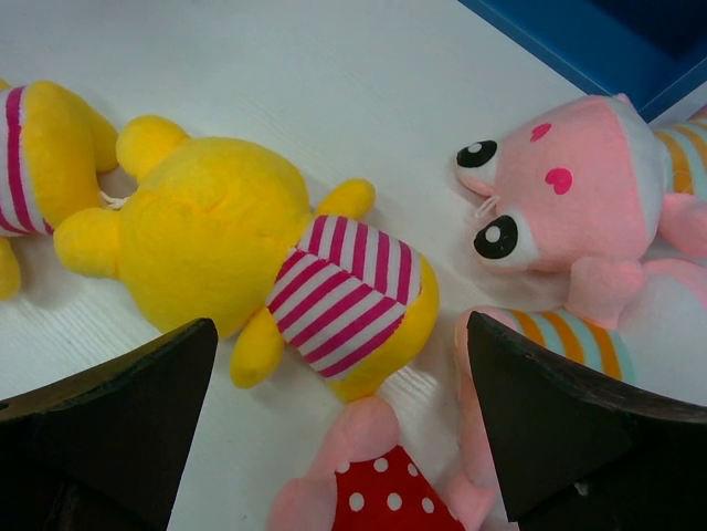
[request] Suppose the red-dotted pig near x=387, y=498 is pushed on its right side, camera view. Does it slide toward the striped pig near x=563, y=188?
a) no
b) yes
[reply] a)
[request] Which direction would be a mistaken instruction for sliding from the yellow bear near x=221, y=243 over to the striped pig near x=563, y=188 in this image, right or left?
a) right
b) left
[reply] b)
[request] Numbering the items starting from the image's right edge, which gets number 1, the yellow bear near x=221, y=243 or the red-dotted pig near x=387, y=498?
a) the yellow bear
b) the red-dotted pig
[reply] b)
